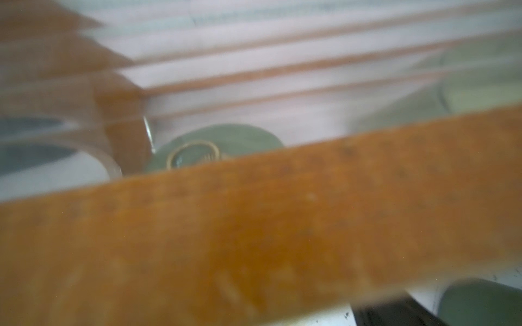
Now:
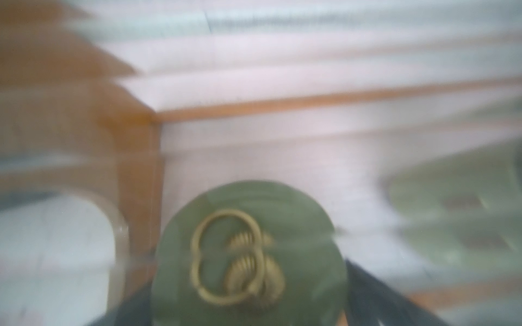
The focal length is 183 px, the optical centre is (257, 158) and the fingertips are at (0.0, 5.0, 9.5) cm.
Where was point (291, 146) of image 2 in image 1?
[271, 103]
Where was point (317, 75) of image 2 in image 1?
[294, 47]
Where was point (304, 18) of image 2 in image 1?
[281, 9]
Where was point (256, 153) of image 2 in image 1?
[237, 111]
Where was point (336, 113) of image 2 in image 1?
[312, 76]
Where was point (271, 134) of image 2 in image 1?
[251, 96]
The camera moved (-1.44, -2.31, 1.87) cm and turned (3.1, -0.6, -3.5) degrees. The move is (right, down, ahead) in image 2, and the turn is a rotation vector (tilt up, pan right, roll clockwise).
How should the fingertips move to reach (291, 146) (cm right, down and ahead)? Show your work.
In image 1: (271, 103)
Lens distortion: small, but non-square pixels can throw off triangulation
Depth ≈ 18.0 cm
Right of the camera = (x − centre x) × depth / focal length = (291 − 257) × 18.0 / 183 = 3.3 cm
Down from the camera = (y − centre y) × depth / focal length = (146 − 158) × 18.0 / 183 = -1.2 cm
From the fingertips = (right, down, depth) − fingertips = (3.3, -1.2, 18.0) − (0.0, 5.0, 9.5) = (3.3, -6.2, 8.5) cm
If I closed now, would that point be between the fingertips? no
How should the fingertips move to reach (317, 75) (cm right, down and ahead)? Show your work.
In image 1: (294, 47)
Lens distortion: small
Without the rotation = (294, 47) rotated by (-3.1, 0.6, 3.5) degrees = (301, 62)
Disparity in x = 301 − 317 = -16 px
Pixels from centre = 301 − 257 = 44 px
Depth = (focal length × move right − pixels from centre × move ahead) / disparity = (183 × (-1.44) − 44 × 1.87) / (-16) = (-263.52 − 82.28) / (-16) = -345.8 / (-16) = 21.6 cm
Right of the camera ≈ 7.1 cm
Down from the camera ≈ -9.2 cm
From the fingertips = (right, down, depth) − fingertips = (7.1, -9.2, 21.6) − (0.0, 5.0, 9.5) = (7.1, -14.2, 12.1) cm
If I closed now, would that point be between the fingertips? no
